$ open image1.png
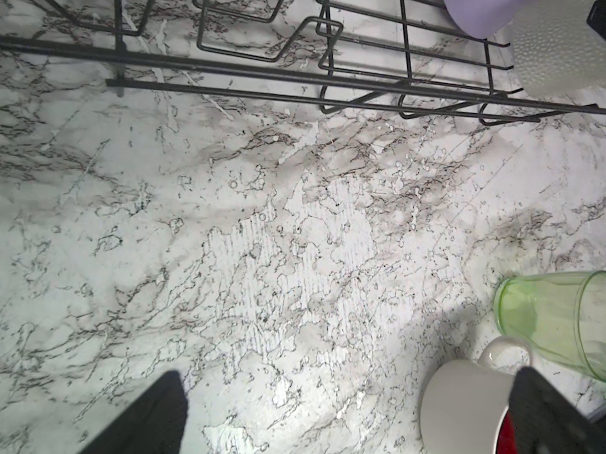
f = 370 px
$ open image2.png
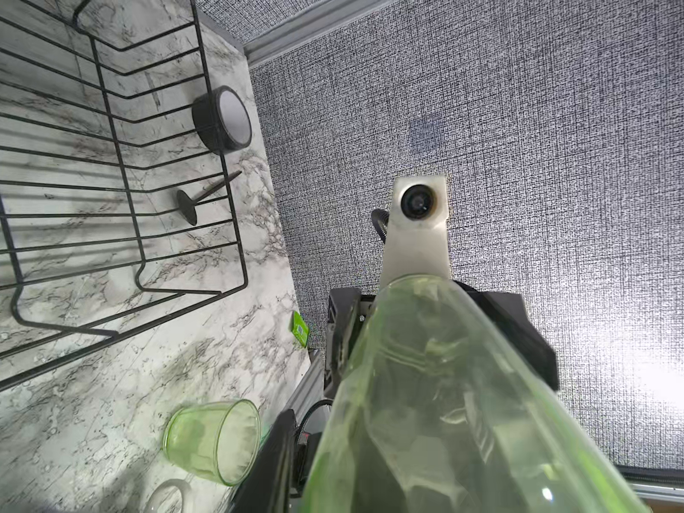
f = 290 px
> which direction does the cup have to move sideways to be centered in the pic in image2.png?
Right.
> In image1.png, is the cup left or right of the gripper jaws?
Right.
